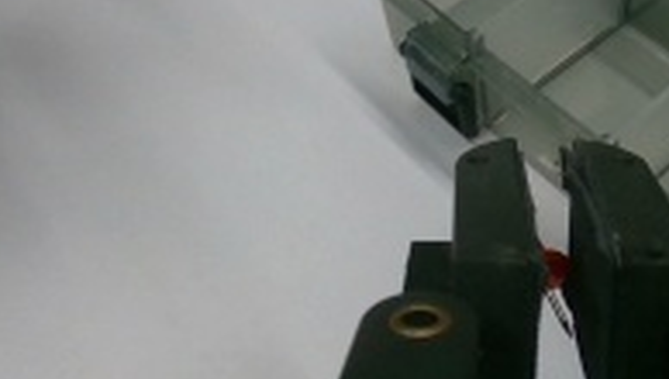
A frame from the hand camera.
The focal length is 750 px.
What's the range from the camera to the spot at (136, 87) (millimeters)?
269 mm
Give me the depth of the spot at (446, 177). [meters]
0.223 m
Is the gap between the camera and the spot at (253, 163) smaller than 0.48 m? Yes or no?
yes
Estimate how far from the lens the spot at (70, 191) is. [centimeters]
25.0 cm
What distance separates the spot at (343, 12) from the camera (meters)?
0.269 m
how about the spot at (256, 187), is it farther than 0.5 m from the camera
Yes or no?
no
